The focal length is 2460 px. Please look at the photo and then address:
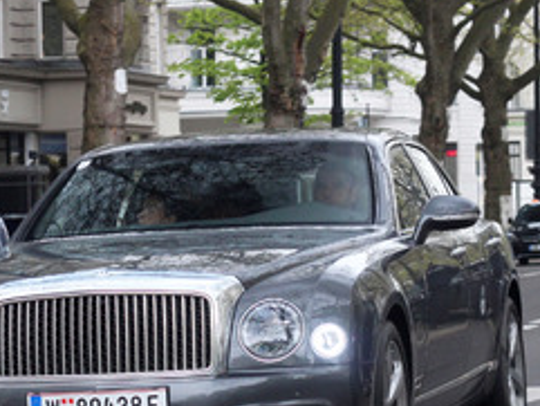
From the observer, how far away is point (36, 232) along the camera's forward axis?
10824mm

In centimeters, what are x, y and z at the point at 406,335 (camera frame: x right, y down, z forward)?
(56, 54, 1014)

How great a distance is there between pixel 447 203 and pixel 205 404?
2.24m

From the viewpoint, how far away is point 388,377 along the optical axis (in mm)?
9681

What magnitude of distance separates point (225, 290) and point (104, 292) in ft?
1.47

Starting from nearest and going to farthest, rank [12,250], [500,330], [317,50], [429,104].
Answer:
[12,250], [500,330], [317,50], [429,104]

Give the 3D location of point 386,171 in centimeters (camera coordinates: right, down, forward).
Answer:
(52, -14, 1106)

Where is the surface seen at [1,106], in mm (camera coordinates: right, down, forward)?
(-6103, -2192, 55846)

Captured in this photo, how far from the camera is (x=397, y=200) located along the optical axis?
36.2ft

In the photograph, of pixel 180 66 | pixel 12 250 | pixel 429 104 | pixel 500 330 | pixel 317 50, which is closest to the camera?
pixel 12 250

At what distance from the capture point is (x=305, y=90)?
133ft

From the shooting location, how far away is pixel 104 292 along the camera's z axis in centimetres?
911

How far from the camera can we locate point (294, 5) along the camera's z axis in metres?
39.6

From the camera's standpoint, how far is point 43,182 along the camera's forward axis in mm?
56363

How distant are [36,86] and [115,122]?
27.7 metres

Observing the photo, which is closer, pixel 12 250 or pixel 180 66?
pixel 12 250

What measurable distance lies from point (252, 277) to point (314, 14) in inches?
1798

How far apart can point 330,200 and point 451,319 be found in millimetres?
813

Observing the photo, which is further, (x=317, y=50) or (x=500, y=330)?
(x=317, y=50)

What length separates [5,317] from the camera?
921cm

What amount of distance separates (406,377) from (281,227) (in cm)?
93

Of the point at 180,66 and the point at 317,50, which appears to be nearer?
the point at 317,50

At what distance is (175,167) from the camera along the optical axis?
11.1m
